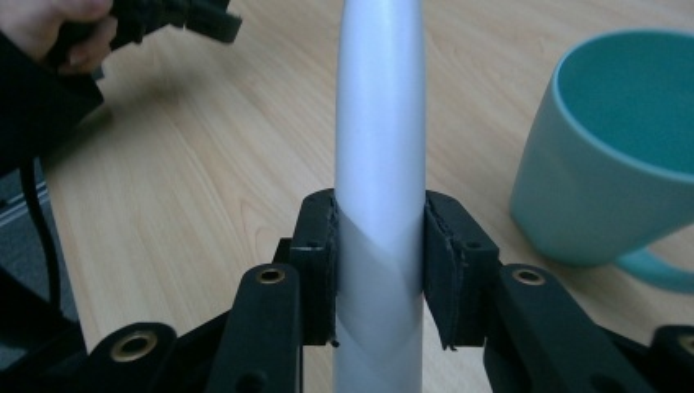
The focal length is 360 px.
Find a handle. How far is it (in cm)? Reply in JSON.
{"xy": [668, 277], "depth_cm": 16.7}
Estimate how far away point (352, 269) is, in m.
0.091
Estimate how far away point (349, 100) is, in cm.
9.0
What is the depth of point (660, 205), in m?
0.137
